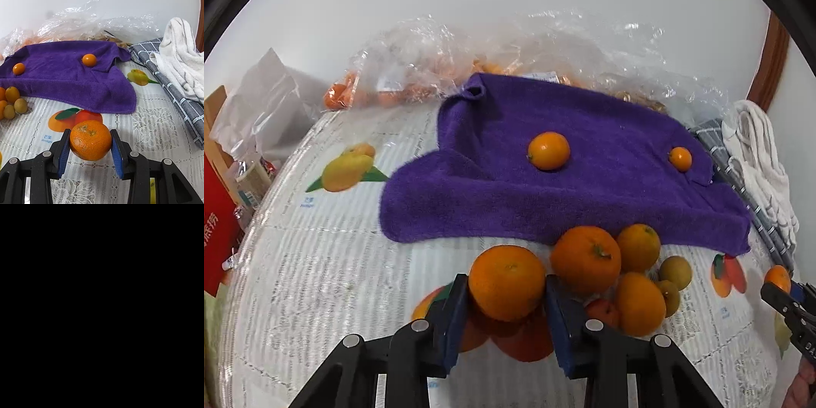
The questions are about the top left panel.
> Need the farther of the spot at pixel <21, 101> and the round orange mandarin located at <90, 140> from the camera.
The farther one is the spot at pixel <21, 101>.
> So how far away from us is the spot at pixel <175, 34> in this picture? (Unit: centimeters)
About 19.6 centimeters from the camera.
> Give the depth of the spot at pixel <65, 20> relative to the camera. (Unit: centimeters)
About 33.0 centimeters from the camera.
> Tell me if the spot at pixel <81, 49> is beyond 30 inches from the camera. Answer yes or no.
No.
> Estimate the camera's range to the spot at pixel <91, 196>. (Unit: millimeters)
Approximately 97 millimeters.
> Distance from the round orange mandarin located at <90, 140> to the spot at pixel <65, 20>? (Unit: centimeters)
They're about 43.0 centimeters apart.
